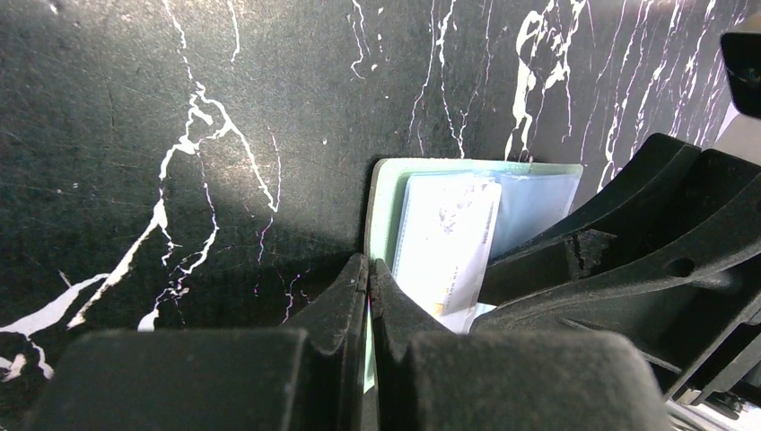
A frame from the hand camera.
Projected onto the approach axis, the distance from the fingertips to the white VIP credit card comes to 0.03 meters.
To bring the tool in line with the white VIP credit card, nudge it right.
